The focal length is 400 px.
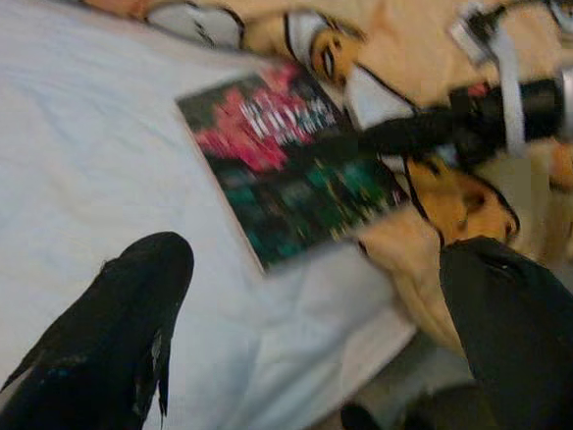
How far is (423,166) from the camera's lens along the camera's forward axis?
388mm

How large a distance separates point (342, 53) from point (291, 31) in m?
0.059

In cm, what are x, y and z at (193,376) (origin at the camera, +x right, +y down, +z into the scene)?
(-6.9, 12.0, 29.5)

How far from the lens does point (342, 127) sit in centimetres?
40.3

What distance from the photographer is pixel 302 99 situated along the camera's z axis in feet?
1.371

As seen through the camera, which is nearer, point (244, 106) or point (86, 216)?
point (86, 216)

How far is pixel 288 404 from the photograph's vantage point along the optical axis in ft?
1.138

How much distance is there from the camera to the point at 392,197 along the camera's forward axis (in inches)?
14.31

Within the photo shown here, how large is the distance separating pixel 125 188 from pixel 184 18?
0.221 m

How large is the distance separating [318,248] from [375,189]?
7.7 centimetres

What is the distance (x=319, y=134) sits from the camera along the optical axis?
0.397 metres

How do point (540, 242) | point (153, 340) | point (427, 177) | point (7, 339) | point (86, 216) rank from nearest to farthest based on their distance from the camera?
point (153, 340)
point (7, 339)
point (86, 216)
point (427, 177)
point (540, 242)

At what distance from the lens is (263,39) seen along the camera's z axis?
44.4 cm

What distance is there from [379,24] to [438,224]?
0.810 ft

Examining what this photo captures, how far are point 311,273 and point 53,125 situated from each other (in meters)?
0.279

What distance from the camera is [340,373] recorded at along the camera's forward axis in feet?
1.257

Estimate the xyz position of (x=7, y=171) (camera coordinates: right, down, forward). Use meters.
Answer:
(-0.241, -0.038, 0.342)

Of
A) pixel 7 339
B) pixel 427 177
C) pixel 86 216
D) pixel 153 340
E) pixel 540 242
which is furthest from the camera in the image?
pixel 540 242

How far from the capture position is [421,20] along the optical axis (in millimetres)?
457

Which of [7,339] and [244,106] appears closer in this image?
[7,339]

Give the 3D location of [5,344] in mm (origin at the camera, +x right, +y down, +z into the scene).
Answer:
(-193, 89, 271)

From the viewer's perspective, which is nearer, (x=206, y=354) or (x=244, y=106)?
(x=206, y=354)

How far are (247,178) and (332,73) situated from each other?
16.7cm
